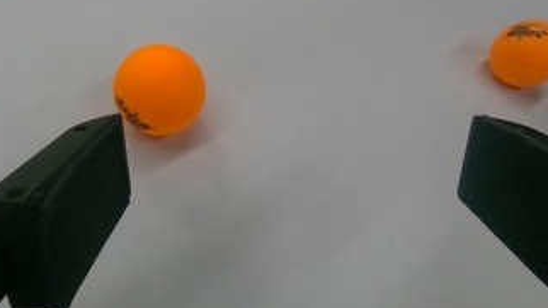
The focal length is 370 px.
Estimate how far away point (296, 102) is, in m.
0.200
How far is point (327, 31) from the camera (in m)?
0.241
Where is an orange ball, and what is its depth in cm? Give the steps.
Location: (159, 85)
Edges: (114, 90), (205, 90)
Apparent size = 205 - 114 = 91 px
Real size ≈ 3.7 cm
Distance = focal length × real size / apparent size = 370 × 3.7 / 91 = 15.0 cm
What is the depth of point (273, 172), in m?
0.172
